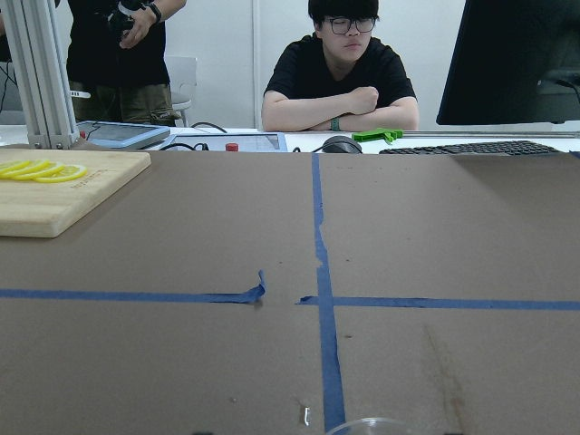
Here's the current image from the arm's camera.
[request] what depth is the spot at pixel (x=358, y=189) at
Options: 50.8 cm | 18.5 cm | 30.6 cm | 11.1 cm
[reply] 50.8 cm
[request] In this photo, does the spot at pixel (x=93, y=133) lie less than 71 cm from the point the shot was taken from?
Options: Yes | No
[reply] No
[request] Is the spot at pixel (x=219, y=72) more in the foreground than the spot at pixel (x=412, y=352)?
Options: Yes | No
[reply] No
[request] So how far away from us is the spot at pixel (x=185, y=62) in this picture?
Options: 219.2 cm | 432.9 cm | 608.4 cm | 308.1 cm
[reply] 219.2 cm
[request] Guess how far the spot at pixel (x=404, y=77) is from the lens.
Options: 133.6 cm | 190.2 cm
[reply] 133.6 cm
[request] What distance separates the spot at pixel (x=122, y=193) from the camera?
Options: 48.2 cm | 91.9 cm
[reply] 48.2 cm
